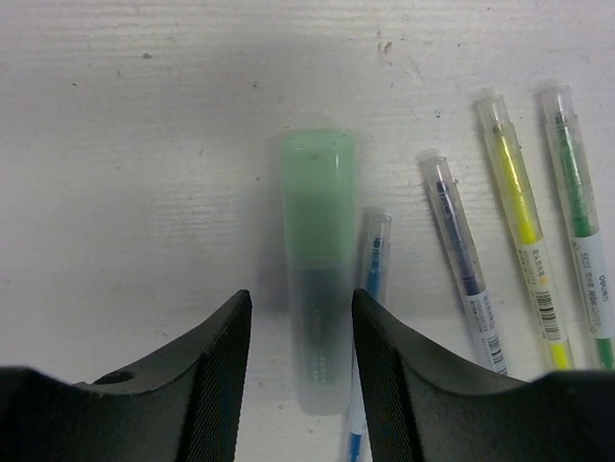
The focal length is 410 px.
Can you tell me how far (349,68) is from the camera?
0.433 ft

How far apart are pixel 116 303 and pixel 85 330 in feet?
0.07

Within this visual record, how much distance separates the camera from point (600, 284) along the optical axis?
0.511 feet

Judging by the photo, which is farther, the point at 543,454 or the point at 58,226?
the point at 58,226

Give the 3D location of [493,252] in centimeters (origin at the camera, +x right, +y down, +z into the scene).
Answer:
(7.1, 0.8, 15.6)

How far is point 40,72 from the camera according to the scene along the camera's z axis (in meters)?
0.13

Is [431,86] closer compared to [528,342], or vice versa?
[431,86]

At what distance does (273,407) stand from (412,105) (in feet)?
0.46

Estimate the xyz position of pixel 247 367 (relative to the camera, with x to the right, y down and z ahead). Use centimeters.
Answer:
(-2.6, 5.9, 17.5)

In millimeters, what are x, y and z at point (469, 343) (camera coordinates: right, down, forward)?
(69, 48, 172)

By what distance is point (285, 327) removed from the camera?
0.17 meters

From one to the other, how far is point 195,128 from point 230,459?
101 millimetres

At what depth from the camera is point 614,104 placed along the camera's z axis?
13.7 cm

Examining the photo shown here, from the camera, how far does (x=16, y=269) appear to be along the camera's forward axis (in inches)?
6.19

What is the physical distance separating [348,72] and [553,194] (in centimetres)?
8.6

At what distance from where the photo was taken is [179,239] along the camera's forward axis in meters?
0.15

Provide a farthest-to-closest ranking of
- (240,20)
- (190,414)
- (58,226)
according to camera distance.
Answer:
(58,226)
(240,20)
(190,414)

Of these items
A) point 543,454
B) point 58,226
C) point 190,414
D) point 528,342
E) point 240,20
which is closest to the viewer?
point 543,454

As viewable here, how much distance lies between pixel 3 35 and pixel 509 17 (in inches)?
6.16

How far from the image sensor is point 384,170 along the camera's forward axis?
14.4cm

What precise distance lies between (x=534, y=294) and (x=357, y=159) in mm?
88

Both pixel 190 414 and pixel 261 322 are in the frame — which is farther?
pixel 261 322

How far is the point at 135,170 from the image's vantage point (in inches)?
5.65
